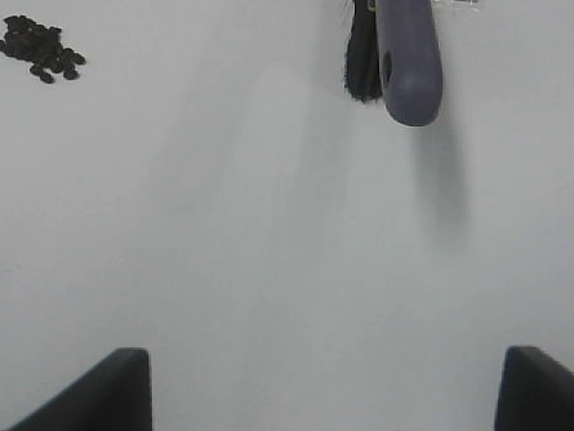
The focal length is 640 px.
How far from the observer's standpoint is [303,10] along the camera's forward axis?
0.54 metres

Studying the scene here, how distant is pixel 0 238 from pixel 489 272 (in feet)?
1.00

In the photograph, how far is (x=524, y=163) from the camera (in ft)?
1.46

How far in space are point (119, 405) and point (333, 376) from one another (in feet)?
0.89

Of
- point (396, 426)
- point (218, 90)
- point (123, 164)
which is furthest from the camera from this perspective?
point (218, 90)

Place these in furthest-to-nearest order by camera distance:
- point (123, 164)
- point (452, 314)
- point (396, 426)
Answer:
point (123, 164) > point (452, 314) > point (396, 426)

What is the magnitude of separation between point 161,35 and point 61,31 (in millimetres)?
77

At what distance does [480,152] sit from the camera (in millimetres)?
450

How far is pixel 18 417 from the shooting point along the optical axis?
1.153ft

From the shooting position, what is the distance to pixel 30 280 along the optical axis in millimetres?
396

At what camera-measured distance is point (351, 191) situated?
0.43 m

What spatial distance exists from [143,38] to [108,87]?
5.7cm

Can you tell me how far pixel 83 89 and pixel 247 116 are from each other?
122 mm

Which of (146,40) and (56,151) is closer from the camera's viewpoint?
(56,151)

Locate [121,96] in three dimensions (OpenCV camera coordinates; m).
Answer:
(-0.120, -0.087, 0.481)

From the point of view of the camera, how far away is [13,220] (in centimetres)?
42.1

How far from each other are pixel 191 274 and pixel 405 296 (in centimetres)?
13.1

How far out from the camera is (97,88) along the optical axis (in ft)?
1.59

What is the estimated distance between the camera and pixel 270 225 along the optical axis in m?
0.42

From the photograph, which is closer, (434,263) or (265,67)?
(434,263)

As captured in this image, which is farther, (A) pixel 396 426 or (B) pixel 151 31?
(B) pixel 151 31

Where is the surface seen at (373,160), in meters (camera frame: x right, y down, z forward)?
(0.060, -0.038, 0.447)

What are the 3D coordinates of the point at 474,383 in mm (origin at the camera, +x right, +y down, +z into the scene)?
(105, 94, 356)
